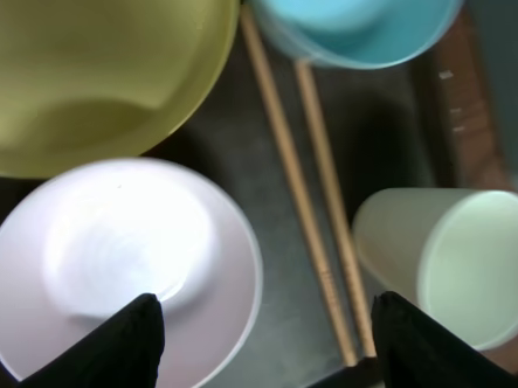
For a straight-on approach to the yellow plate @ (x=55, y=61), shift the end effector 4.2 inches to the left and 1.6 inches up.
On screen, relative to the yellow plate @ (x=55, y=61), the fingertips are lower.
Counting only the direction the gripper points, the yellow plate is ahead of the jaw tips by 5.1 inches.
